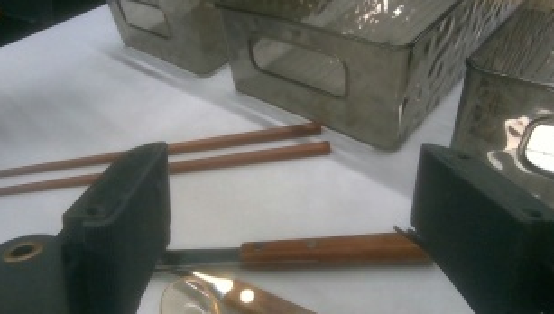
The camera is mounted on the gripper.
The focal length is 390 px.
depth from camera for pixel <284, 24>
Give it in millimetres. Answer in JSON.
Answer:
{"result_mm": 246}
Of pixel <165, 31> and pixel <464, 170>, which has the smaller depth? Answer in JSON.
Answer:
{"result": "pixel <464, 170>"}
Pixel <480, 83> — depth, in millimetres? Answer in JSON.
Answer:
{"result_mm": 186}
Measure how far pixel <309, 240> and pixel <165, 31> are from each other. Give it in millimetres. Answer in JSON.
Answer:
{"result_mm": 251}
